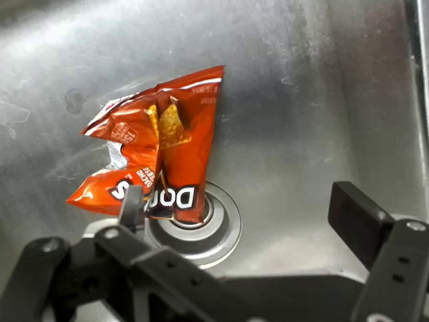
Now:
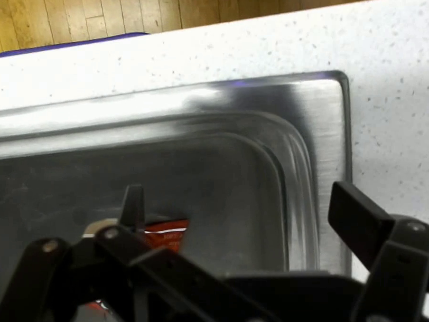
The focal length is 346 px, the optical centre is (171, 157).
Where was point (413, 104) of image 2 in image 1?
out of view
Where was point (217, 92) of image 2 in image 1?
out of view
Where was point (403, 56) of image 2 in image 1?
out of view
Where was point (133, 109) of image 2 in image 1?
out of view
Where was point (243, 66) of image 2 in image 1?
out of view
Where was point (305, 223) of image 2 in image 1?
out of view
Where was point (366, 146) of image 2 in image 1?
out of view
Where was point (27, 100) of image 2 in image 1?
out of view
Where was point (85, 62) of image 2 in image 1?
out of view
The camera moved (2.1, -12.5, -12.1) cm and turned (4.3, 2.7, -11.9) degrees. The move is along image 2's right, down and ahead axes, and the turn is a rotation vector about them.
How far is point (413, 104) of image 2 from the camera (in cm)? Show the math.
Match in image 1: out of view, so can't triangulate
Estimated depth ≈ 25.1 cm
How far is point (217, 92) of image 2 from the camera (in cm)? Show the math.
Match in image 1: out of view, so can't triangulate
Estimated depth ≈ 25.8 cm
